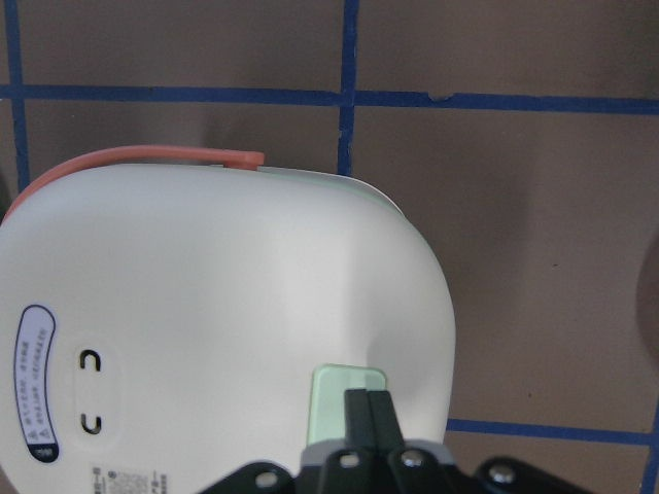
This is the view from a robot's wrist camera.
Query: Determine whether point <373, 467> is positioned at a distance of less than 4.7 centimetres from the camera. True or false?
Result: false
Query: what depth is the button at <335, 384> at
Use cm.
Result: 16.6 centimetres.
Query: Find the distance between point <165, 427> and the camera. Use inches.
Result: Approximately 6.9 inches.
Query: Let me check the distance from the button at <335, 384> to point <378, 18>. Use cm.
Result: roughly 24.8 centimetres
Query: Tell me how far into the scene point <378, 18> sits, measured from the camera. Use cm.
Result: 31.2 centimetres, roughly.
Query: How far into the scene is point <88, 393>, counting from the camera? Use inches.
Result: Looks like 7.0 inches.
